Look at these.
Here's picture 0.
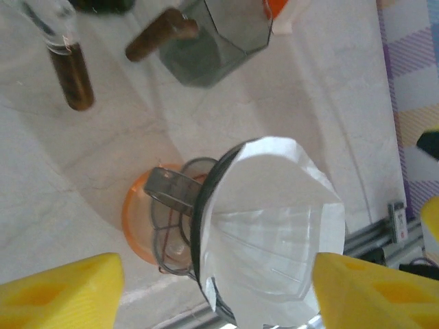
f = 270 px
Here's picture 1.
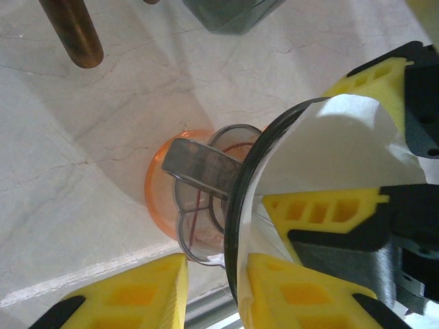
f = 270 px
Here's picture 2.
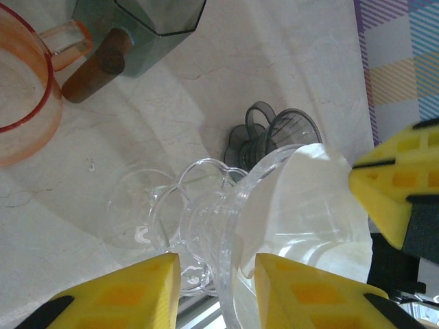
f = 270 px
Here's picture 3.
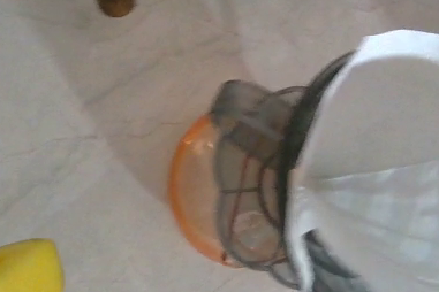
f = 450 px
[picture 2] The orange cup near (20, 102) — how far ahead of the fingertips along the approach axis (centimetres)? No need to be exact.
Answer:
About 15 cm.
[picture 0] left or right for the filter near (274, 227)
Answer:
Right.
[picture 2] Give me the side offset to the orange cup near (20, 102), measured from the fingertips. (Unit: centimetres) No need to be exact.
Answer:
Left: 16 cm.
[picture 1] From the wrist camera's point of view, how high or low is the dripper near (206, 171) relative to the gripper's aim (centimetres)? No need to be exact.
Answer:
Up: 3 cm.
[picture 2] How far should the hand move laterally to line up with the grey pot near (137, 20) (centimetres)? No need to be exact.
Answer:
Left: 5 cm.
